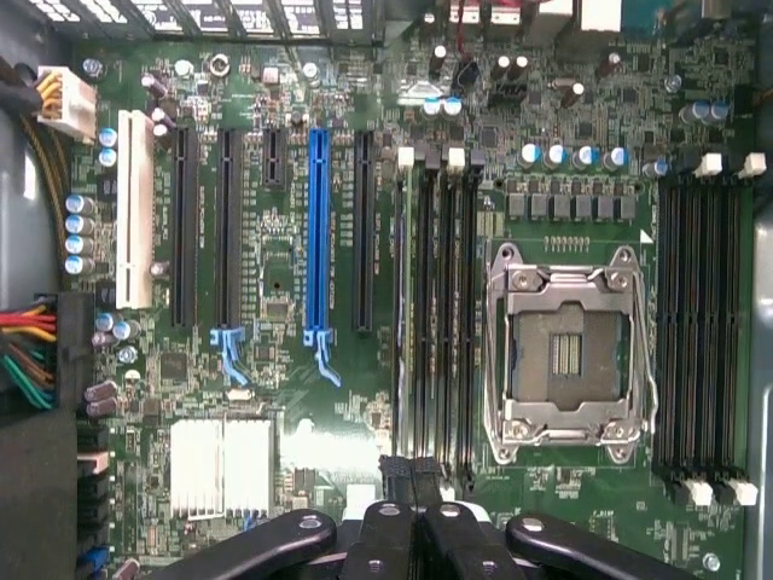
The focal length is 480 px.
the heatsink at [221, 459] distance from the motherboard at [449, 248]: 14.3 centimetres
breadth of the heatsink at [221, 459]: 4.6 centimetres
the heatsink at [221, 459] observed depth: 21.5 centimetres
